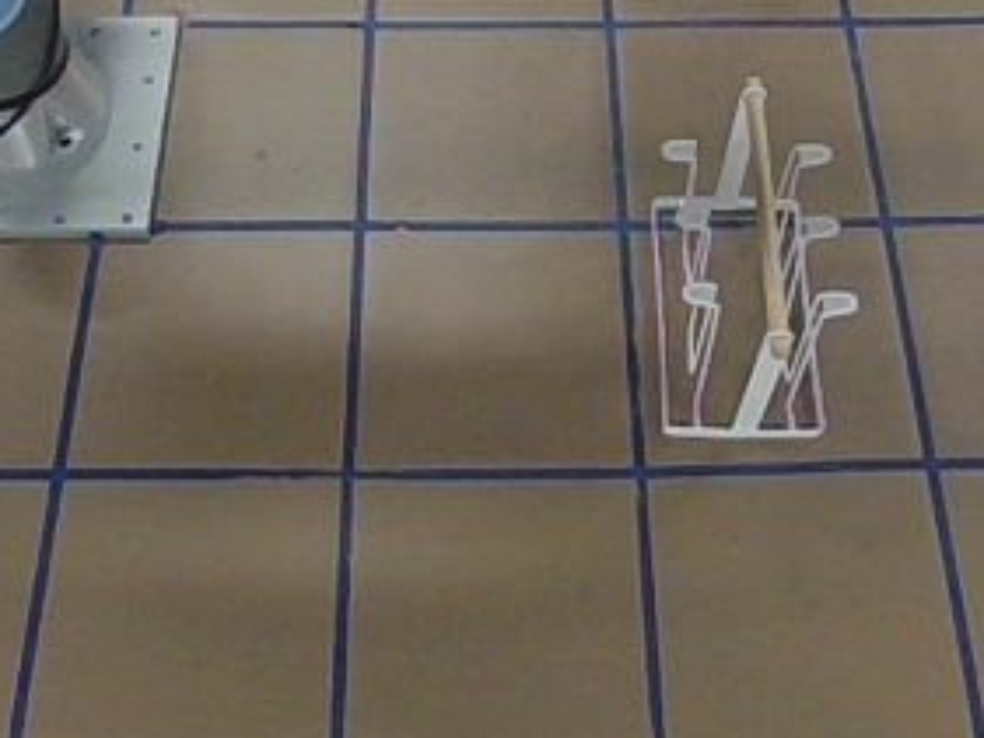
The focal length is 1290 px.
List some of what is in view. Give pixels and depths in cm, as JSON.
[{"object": "white wire cup rack", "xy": [740, 327], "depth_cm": 111.2}]
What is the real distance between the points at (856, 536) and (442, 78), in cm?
57.5
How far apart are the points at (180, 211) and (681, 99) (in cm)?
48.7
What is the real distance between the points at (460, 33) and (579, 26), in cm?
12.0
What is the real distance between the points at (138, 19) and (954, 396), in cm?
84.9
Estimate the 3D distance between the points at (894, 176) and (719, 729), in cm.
53.7
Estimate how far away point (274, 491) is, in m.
1.054
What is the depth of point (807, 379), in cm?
109.4
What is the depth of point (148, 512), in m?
1.048
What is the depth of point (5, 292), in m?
1.148
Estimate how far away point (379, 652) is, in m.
0.991
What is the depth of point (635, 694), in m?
0.972
